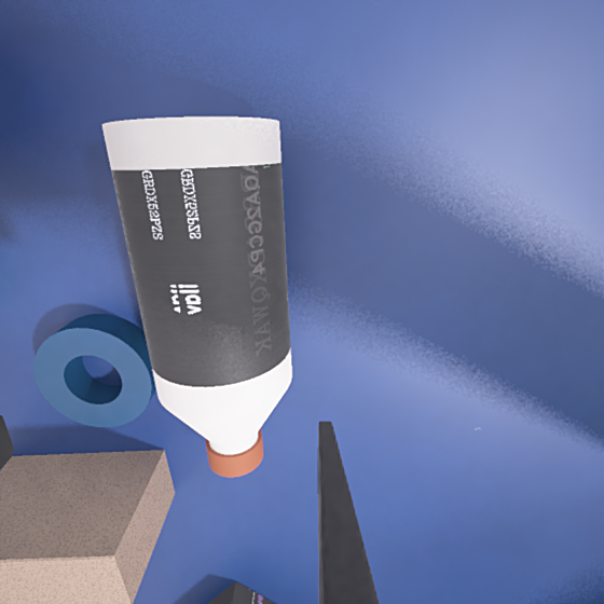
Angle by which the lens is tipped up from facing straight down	22 degrees
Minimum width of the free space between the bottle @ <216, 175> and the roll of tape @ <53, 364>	16 mm
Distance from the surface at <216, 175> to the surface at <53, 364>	153 mm
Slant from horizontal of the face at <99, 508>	90 degrees
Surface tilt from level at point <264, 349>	46 degrees
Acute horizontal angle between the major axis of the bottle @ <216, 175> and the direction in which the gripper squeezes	88 degrees
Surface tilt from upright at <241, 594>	0 degrees
